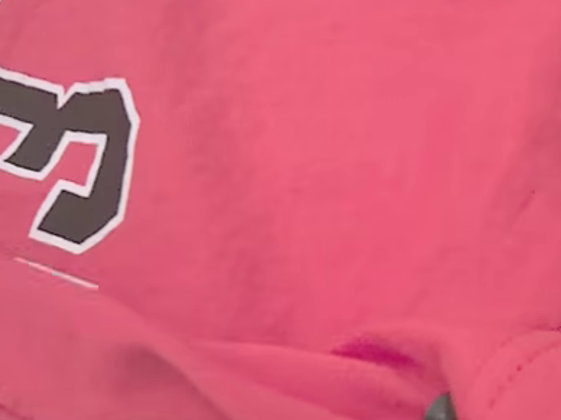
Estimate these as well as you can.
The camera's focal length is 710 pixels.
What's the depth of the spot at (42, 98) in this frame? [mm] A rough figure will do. 218 mm
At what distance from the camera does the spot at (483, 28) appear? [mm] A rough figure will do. 160 mm
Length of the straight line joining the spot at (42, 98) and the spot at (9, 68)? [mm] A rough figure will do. 21 mm
